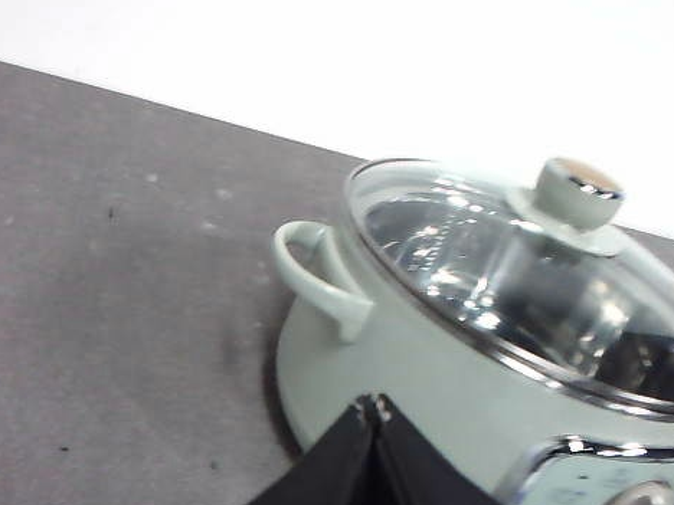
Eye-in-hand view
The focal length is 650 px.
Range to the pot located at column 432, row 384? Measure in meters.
0.283 meters
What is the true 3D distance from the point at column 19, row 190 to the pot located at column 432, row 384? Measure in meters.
0.389 meters
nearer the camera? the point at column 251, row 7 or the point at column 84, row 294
the point at column 84, row 294
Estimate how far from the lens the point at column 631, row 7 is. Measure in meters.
0.834 meters
